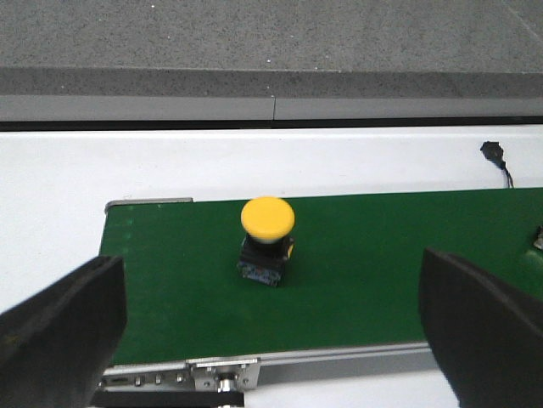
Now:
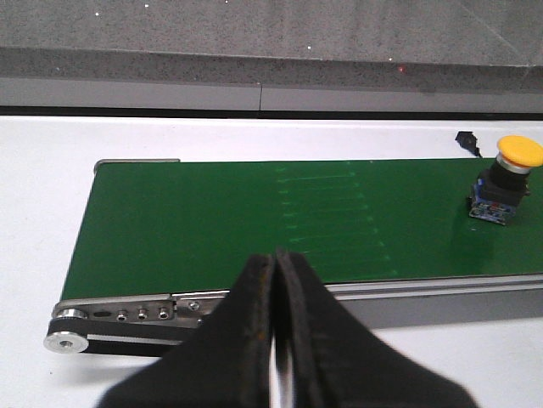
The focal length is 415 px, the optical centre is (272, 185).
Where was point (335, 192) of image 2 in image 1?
[354, 235]
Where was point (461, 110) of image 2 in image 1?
[488, 116]
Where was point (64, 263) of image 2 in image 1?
hidden
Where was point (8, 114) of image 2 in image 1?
[15, 130]
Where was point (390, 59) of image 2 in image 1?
[414, 68]
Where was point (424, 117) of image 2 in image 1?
[448, 123]
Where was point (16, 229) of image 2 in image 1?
[29, 267]
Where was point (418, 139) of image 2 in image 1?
[441, 151]
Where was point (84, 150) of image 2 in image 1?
[94, 172]
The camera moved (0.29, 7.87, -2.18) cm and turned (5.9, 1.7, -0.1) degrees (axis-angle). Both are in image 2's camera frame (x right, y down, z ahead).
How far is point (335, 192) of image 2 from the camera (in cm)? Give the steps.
Match in image 1: (354, 235)
Lens distortion: small
Corrected for the turn = (354, 235) rotated by (-5.9, -1.7, 0.1) degrees = (342, 279)
Disparity in y = 279 - 192 = 87 px
Pixels from centre = 279 - 185 = 94 px
Depth = (focal length × move down - pixels from centre × move ahead) / disparity = (415 × 7.87 - 94 × (-2.18)) / 87 = (3266.05 - (-204.92)) / 87 = 3470.97 / 87 = 39.9 cm
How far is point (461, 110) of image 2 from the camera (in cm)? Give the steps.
Match in image 1: (488, 116)
Lens distortion: small
Corrected for the turn = (488, 116) rotated by (-5.9, -1.7, 0.1) degrees = (470, 160)
Disparity in y = 160 - 110 = 50 px
Pixels from centre = 160 - 185 = -25 px
Depth = (focal length × move down - pixels from centre × move ahead) / disparity = (415 × 7.87 - (-25) × (-2.18)) / 50 = (3266.05 - 54.5) / 50 = 3211.55 / 50 = 64.2 cm
